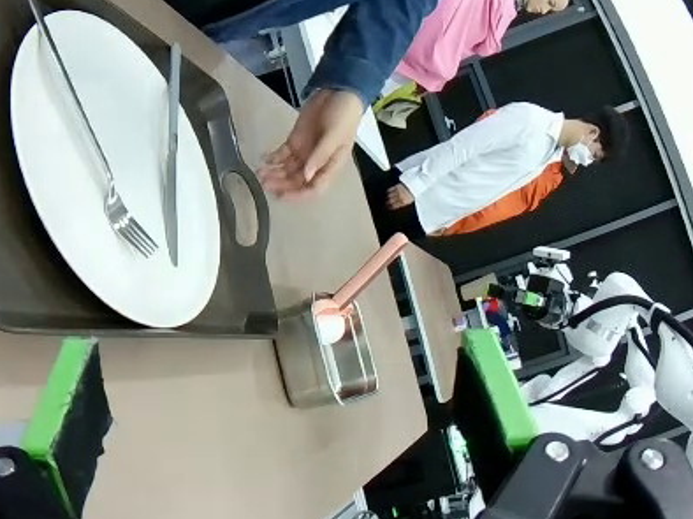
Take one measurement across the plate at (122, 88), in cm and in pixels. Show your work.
Actual size ≈ 24.8 cm
Edge pixels: (47, 17), (182, 324)
Size in the image = √((182 − 47)² + (324 − 17)²) = 335 px
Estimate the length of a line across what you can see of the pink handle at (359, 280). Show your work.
Actual size ≈ 11.3 cm
Edge pixels: (332, 307), (405, 236)
Size in the image = √((405 − 332)² + (307 − 236)²) = 102 px
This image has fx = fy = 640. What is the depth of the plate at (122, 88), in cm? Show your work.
Depth = focal length × actual size ÷ size in the image = 640 × 24.8 ÷ 335 = 47.4 cm
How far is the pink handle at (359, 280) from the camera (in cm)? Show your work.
Depth = focal length × actual size ÷ size in the image = 640 × 11.3 ÷ 102 = 70.9 cm
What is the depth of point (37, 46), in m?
0.416
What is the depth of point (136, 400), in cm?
41.8
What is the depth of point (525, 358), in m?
4.400
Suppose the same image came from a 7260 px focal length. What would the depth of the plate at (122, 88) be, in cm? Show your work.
Depth = focal length × actual size ÷ size in the image = 7260 × 24.8 ÷ 335 = 537.5 cm
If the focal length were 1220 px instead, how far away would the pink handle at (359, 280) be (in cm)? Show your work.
Depth = focal length × actual size ÷ size in the image = 1220 × 11.3 ÷ 102 = 135.2 cm
